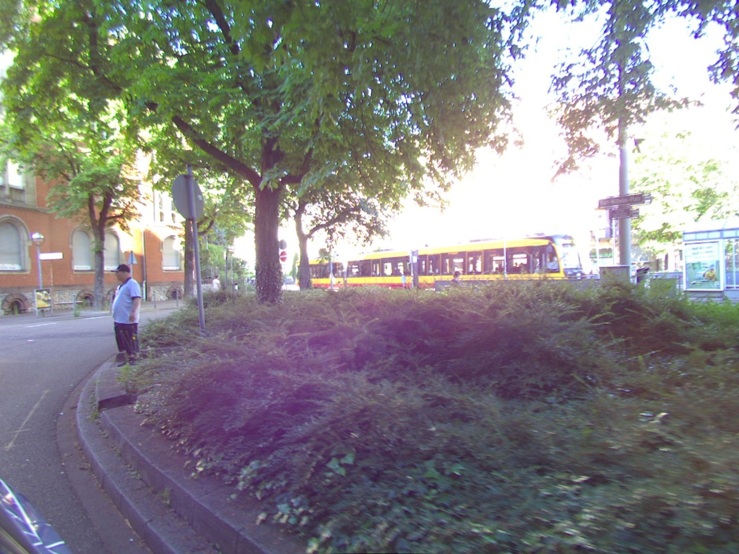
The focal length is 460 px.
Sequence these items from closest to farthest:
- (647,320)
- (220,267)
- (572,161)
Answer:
1. (647,320)
2. (572,161)
3. (220,267)

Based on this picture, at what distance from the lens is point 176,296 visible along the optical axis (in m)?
33.7

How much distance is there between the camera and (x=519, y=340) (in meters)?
4.34

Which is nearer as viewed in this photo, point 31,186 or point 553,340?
point 553,340

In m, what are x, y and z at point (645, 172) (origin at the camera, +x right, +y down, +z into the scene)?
(23.15, -8.49, 37.80)

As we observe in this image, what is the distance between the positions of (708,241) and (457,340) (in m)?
16.5

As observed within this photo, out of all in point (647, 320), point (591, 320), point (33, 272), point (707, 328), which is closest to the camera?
point (591, 320)

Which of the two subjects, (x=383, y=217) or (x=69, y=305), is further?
(x=69, y=305)

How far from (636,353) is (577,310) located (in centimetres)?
81

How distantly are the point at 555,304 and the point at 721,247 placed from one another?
50.8 feet

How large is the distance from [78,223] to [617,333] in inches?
1028

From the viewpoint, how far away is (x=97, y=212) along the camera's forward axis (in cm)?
2846

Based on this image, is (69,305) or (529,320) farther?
(69,305)

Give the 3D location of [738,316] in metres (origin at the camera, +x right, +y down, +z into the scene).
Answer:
(4.35, 0.45, 5.31)

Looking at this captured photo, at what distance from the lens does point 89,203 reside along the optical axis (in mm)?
23655

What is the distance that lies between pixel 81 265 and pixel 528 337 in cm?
2967

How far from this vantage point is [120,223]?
82.3 feet

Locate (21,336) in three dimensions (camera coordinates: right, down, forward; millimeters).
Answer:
(-10502, 1742, 14245)

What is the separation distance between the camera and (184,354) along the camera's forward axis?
8559 millimetres

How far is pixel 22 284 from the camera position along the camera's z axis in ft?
77.2

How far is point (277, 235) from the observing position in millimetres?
12926

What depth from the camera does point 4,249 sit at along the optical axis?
22.9 metres

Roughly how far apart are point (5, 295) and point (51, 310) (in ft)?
9.90
